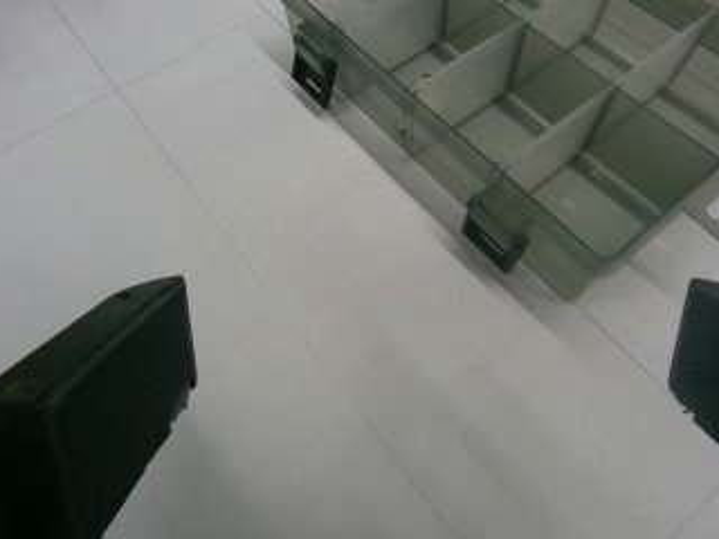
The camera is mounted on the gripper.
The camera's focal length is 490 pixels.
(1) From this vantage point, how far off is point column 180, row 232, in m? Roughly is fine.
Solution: 0.22
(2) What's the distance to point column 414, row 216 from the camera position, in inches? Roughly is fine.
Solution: 8
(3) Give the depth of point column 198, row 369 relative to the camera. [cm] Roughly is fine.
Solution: 19
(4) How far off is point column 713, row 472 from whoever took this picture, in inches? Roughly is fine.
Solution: 6
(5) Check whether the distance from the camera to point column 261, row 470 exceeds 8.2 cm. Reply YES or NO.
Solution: YES
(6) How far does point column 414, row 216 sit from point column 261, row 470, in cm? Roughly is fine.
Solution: 12
